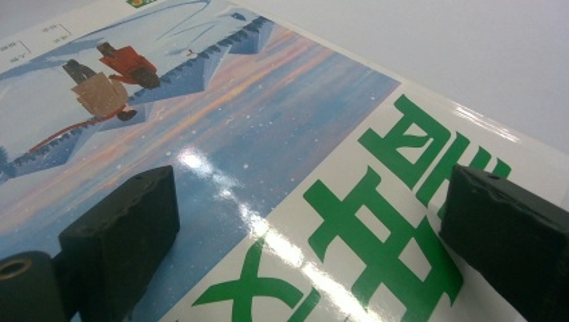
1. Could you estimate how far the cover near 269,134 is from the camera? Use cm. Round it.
12 cm
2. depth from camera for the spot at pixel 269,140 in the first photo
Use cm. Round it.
12 cm
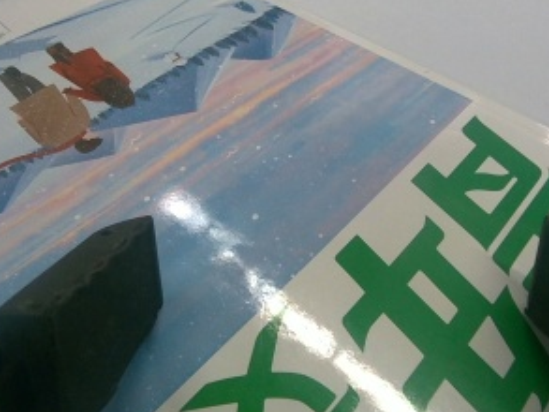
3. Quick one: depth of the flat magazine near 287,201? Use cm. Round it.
11 cm
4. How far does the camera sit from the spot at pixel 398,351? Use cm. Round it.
9 cm
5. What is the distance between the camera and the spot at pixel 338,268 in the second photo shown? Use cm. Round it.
10 cm
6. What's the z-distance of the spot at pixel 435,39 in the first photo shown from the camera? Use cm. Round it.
17 cm
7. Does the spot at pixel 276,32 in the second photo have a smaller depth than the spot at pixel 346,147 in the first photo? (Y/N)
N
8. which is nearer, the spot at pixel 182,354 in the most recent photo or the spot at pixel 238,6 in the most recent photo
the spot at pixel 182,354 in the most recent photo
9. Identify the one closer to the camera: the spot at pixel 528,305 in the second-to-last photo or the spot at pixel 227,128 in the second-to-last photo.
the spot at pixel 528,305 in the second-to-last photo
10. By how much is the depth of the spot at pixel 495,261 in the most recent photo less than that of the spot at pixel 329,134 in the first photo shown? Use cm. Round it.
2 cm
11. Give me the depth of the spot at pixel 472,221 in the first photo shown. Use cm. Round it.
7 cm
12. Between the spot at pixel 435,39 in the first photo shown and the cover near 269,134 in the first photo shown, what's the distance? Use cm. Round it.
13 cm
